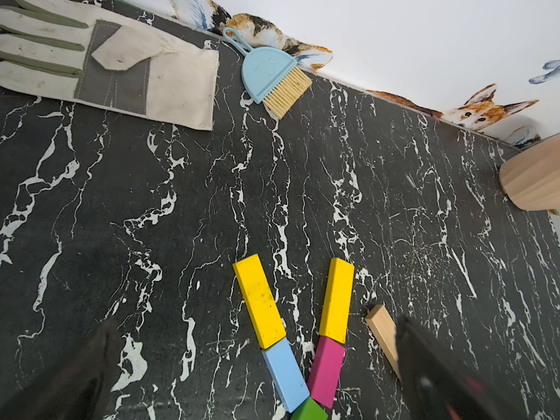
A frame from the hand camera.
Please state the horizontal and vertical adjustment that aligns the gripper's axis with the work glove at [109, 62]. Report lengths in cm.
Left by 18.5 cm, up by 4.4 cm
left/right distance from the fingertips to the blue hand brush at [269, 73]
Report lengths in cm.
Right by 1.5 cm
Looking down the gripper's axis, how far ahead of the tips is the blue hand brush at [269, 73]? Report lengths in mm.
406 mm
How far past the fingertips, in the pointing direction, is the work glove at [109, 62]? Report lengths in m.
0.307 m
